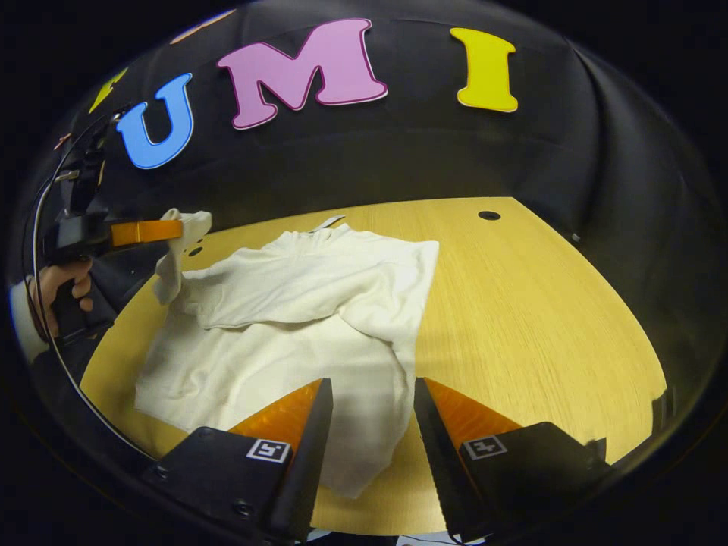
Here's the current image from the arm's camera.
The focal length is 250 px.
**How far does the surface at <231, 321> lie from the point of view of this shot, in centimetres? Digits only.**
33.5

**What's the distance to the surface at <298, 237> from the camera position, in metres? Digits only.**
0.540

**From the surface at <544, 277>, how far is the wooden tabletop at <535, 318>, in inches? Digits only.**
4.1

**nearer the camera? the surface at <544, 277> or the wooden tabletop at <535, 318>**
wooden tabletop at <535, 318>

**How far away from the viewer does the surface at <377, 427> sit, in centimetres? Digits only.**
18.7

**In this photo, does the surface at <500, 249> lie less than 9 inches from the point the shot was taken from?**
No

